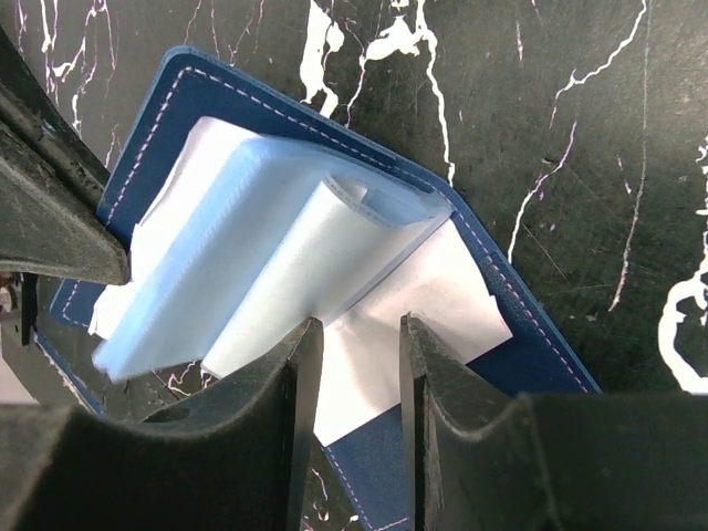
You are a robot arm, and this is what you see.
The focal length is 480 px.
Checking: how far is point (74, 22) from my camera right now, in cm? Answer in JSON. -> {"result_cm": 26.1}
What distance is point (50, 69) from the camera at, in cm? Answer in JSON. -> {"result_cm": 28.7}
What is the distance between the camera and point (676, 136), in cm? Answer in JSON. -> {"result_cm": 10.3}
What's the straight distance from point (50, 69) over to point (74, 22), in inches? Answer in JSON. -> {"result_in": 1.6}
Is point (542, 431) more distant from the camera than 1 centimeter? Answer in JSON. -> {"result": true}
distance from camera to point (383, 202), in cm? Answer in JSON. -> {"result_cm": 12.0}
